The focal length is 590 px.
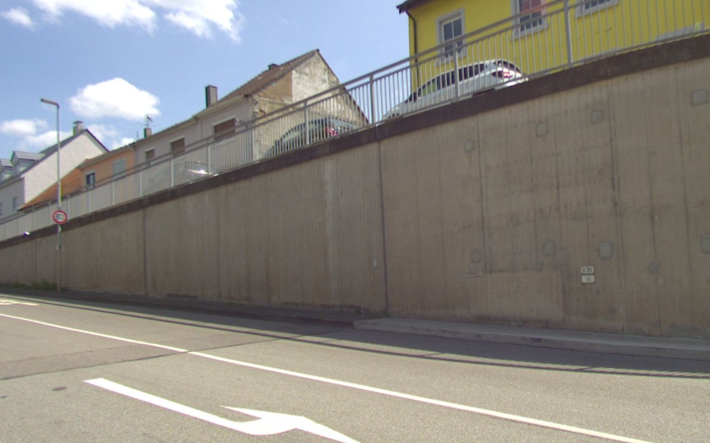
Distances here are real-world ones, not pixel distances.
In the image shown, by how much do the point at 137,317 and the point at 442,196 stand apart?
9725mm

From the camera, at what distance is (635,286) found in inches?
359

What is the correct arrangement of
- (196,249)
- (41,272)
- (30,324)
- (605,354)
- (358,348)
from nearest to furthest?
(605,354) → (358,348) → (30,324) → (196,249) → (41,272)

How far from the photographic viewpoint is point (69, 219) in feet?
91.0

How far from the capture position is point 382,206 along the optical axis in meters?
13.2

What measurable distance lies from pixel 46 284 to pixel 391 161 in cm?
2273

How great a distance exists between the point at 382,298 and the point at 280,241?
161 inches

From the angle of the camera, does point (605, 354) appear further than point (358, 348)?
No

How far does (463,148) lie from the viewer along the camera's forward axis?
11.7 m

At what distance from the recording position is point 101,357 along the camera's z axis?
961 cm

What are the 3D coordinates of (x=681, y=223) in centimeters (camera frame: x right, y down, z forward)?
(511, 1, 877)

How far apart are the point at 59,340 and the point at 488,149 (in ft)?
30.0

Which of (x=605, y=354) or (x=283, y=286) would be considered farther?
(x=283, y=286)

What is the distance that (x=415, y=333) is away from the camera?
1094 cm

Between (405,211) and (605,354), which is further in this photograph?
(405,211)

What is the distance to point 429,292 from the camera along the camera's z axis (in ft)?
39.6

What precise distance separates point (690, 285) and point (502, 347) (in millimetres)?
3047

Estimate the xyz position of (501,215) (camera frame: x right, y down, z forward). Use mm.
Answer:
(2793, -128, 10961)

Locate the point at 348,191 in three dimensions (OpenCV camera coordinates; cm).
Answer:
(-12, -69, 1408)

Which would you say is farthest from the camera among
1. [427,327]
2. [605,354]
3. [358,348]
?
[427,327]

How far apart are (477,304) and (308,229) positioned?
542 cm

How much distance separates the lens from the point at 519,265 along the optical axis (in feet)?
34.9

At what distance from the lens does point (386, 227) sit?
13090 mm
